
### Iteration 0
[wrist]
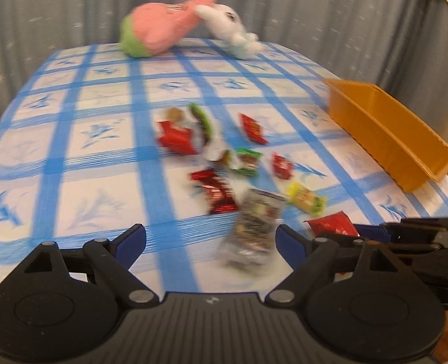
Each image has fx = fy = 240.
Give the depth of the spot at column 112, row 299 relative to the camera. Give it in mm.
56 mm.

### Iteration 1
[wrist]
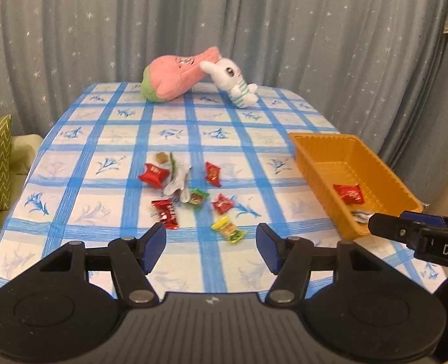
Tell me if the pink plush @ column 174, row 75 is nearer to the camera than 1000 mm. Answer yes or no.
Yes.
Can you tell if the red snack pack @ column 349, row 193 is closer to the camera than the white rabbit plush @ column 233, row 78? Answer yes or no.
Yes.
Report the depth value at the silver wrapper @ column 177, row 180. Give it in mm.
388 mm.

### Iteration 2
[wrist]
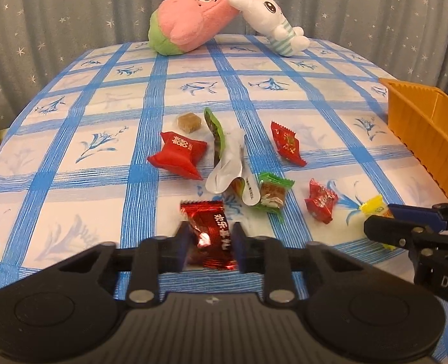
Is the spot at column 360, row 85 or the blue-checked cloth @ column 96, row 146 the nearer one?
The blue-checked cloth @ column 96, row 146.
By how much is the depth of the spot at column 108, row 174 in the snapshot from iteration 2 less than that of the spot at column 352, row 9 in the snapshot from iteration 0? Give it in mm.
591 mm.
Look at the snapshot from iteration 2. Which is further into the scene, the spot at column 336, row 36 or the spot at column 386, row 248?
The spot at column 336, row 36.

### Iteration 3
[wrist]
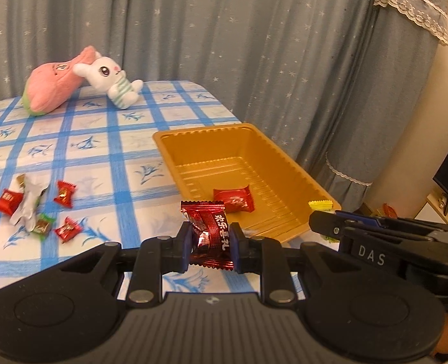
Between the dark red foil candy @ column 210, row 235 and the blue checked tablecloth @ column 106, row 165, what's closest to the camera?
The dark red foil candy.
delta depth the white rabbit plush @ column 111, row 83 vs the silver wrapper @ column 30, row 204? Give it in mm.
231 mm.
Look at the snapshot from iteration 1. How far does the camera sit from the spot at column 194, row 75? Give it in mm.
619 mm.
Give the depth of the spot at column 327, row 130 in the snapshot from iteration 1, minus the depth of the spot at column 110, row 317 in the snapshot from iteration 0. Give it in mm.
610 mm.
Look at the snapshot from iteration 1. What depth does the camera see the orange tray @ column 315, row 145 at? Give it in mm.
504 mm.
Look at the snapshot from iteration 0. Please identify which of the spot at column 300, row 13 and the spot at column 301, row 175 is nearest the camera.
The spot at column 301, row 175.
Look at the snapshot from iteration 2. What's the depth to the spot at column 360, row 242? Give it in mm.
167 mm.
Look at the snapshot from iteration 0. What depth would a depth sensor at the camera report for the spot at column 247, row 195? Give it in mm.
223 mm.
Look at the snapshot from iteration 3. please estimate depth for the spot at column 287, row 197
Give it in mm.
409 mm.
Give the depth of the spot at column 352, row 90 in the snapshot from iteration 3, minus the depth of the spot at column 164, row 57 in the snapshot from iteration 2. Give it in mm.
675 mm.
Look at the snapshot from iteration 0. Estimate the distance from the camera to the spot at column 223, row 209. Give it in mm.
222 mm.
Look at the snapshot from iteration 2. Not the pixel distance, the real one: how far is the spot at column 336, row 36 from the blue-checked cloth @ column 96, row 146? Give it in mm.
858 mm.
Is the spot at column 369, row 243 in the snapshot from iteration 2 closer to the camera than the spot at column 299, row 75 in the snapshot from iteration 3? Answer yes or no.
Yes.
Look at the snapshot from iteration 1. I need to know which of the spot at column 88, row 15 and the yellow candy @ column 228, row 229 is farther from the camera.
The spot at column 88, row 15.
